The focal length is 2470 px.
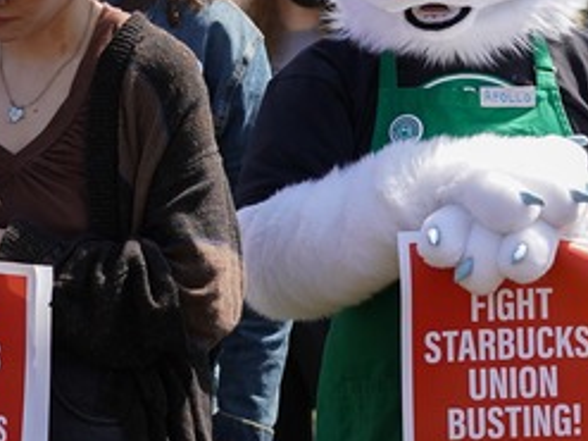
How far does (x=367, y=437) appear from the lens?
4.15 m

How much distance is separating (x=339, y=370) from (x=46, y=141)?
714 mm

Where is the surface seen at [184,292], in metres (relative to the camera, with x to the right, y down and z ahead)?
(-0.17, 0.11, 3.79)

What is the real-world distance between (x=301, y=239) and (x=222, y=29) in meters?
0.97

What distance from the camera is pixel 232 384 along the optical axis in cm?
456

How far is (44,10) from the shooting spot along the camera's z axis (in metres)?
3.89

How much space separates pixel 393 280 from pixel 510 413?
0.30 meters

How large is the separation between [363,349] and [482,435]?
30 cm

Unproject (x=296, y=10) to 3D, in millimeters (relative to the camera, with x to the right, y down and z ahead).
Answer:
(6, -586, 6938)

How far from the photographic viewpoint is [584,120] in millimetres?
4255

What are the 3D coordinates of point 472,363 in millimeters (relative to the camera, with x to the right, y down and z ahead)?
(288, 231, 4013)

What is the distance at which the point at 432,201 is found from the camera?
4.04 m

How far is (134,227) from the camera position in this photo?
12.7ft

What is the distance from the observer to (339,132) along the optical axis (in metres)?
4.22

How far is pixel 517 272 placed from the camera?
395cm

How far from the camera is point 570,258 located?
402 centimetres

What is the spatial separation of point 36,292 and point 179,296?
0.22 m
